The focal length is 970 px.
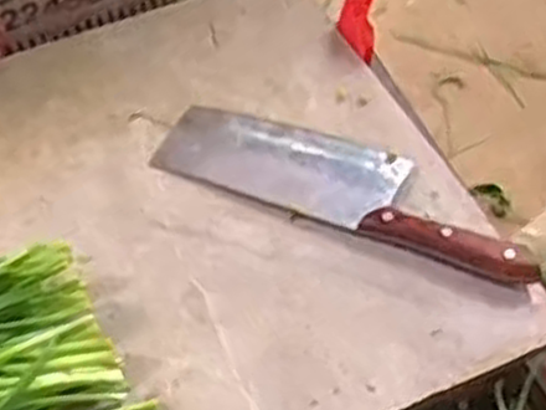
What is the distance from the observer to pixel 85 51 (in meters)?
0.852

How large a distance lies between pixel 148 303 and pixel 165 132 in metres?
0.161

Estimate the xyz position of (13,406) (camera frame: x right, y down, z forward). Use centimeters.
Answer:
(-14.7, 11.4, 54.4)

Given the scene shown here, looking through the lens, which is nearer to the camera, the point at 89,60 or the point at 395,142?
the point at 395,142

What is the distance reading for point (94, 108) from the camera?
78.4cm

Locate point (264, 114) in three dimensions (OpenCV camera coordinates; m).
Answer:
(-0.006, -0.070, 0.771)

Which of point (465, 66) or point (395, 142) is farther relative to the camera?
point (465, 66)

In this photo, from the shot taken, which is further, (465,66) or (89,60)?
(465,66)

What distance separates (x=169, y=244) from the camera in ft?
2.234

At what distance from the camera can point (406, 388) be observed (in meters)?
0.604

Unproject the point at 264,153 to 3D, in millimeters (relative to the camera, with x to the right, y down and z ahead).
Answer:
(-6, -38, 739)

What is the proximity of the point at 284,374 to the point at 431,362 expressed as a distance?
0.094 metres

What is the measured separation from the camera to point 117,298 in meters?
0.654

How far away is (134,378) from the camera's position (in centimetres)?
61.1

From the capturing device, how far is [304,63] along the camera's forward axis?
821mm

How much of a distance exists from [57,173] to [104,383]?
0.714 feet

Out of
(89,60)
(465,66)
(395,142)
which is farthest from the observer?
(465,66)

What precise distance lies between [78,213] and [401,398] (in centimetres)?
26.8

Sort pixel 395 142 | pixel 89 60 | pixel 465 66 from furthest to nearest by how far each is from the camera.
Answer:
1. pixel 465 66
2. pixel 89 60
3. pixel 395 142

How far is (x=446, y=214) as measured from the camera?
2.328ft

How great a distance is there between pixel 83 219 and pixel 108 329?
0.319 ft

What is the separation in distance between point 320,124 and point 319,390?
0.780 feet

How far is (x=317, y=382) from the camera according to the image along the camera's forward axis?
607 mm
